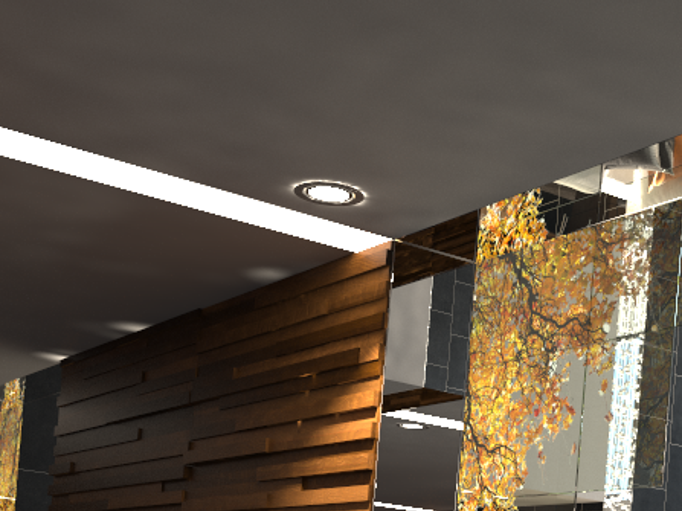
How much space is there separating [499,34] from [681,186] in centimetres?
90

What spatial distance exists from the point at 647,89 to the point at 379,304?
4.42 feet

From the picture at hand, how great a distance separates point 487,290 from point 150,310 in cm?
143

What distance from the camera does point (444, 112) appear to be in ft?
10.3

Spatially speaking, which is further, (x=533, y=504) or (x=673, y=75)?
(x=533, y=504)

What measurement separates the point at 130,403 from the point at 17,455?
242 centimetres

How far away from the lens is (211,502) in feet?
15.5

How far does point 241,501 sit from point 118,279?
3.00ft

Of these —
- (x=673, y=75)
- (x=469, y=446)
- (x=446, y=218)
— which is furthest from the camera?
(x=469, y=446)

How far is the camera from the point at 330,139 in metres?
3.36

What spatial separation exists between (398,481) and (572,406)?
1.35 meters

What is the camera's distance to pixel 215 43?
2924 millimetres

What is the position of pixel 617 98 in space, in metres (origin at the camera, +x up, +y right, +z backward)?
(0.32, 0.59, -2.97)

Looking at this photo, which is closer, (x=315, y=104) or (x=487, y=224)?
(x=315, y=104)

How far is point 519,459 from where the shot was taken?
5263 millimetres

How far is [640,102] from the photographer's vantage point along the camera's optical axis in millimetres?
2980

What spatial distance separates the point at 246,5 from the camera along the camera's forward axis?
9.02 feet

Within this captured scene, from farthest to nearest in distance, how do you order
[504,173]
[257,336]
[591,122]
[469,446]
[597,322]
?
[469,446] > [597,322] > [257,336] > [504,173] > [591,122]

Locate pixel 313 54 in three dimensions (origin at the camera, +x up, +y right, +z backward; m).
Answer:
(0.39, -0.05, -2.92)

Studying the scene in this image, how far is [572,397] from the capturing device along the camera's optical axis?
5.08 meters

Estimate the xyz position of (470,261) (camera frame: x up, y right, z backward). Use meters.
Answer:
(-0.02, 0.40, -4.24)

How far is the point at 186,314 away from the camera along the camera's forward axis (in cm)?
523

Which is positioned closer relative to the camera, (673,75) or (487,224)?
(673,75)
